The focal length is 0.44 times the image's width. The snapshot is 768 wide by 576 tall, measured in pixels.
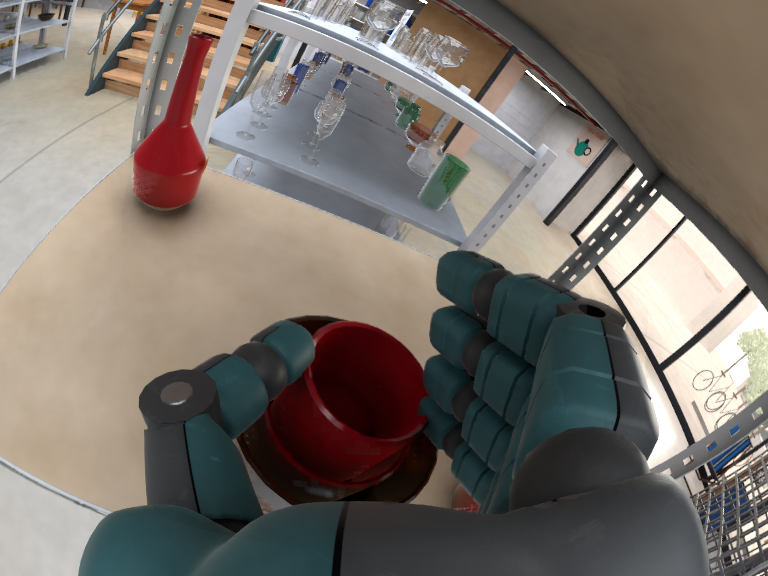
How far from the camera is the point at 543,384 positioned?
64mm

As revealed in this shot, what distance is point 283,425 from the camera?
0.175m

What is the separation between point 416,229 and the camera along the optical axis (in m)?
2.980

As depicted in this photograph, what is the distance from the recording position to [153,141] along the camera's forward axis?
0.273m

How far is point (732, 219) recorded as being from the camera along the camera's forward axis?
267 millimetres

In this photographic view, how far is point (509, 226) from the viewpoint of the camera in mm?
4681

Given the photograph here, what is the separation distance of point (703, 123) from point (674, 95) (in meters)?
0.035

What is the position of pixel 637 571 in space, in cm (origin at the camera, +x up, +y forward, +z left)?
(-3.1, 2.0, -2.8)

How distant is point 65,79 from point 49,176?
2.003 metres

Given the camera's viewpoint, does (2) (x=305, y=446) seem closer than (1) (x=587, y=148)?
Yes

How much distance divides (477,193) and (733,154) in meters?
5.155

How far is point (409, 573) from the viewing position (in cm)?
2.1

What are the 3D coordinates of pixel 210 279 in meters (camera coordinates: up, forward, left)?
(0.009, 0.311, 0.176)

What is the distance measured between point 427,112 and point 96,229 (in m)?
6.196

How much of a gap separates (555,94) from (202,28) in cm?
642.5

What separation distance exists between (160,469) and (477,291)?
126mm

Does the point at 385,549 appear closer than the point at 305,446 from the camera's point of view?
Yes

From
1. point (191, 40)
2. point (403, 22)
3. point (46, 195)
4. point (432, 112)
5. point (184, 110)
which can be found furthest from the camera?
point (432, 112)

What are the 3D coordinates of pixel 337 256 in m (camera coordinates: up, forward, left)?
(0.042, 0.441, 0.061)

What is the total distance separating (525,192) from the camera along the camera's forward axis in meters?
0.879

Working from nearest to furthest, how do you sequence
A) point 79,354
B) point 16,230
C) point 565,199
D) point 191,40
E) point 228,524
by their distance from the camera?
point 228,524 < point 79,354 < point 191,40 < point 16,230 < point 565,199

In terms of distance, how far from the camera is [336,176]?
0.924 m

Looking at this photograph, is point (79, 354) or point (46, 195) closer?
point (79, 354)
